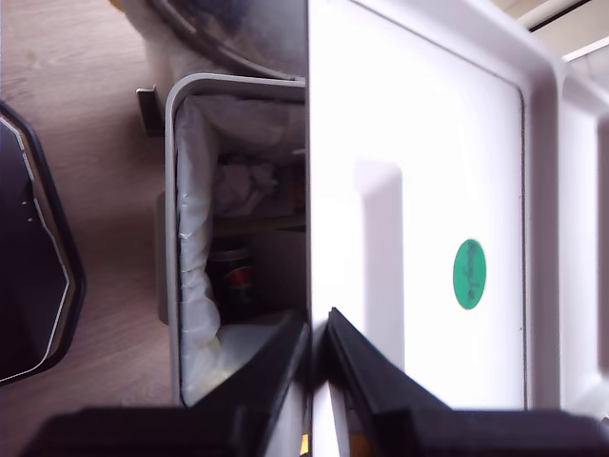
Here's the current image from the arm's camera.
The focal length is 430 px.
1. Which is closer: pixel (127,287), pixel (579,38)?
Pixel (579,38).
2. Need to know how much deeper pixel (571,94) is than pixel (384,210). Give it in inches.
3 inches.
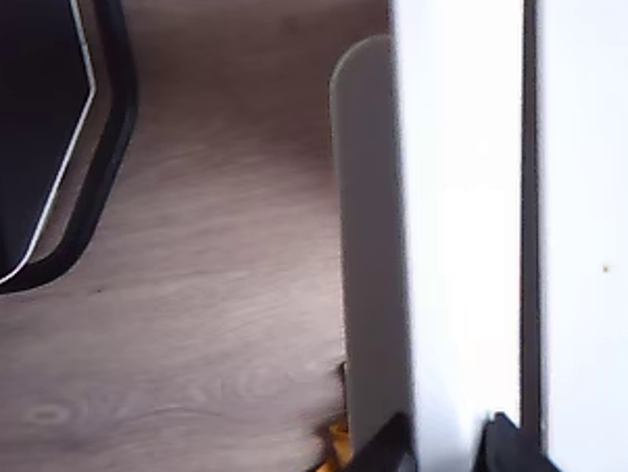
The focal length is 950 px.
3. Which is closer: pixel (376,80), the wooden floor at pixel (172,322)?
Pixel (376,80).
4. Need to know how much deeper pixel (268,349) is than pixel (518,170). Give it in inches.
28 inches.
